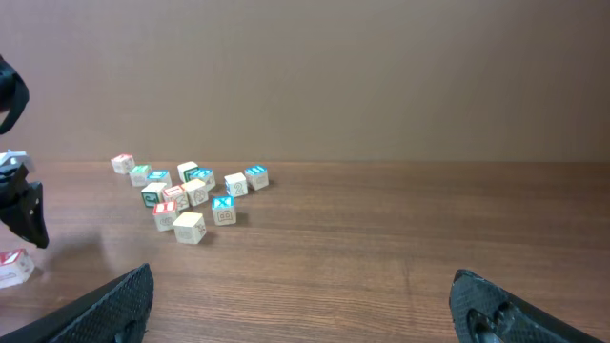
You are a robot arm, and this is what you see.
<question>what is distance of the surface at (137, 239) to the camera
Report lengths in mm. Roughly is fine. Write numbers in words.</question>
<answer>Four hundred twenty millimetres.</answer>
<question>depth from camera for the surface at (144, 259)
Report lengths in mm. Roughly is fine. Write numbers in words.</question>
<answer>Three hundred eighty-one millimetres.</answer>
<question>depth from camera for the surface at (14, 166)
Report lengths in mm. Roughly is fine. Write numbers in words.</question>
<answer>Three hundred thirty-eight millimetres.</answer>
